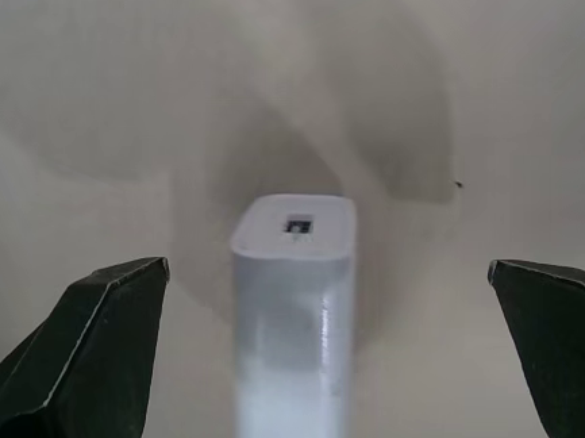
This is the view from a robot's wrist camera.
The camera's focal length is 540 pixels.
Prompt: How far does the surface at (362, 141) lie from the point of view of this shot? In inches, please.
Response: 4.6 in

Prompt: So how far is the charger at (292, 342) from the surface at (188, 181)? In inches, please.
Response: 1.9 in

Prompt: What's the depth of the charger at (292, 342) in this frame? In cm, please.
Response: 10.1 cm

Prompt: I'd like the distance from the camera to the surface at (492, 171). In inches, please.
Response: 4.6 in

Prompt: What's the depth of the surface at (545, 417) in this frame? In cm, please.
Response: 8.7 cm

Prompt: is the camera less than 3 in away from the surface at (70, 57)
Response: No

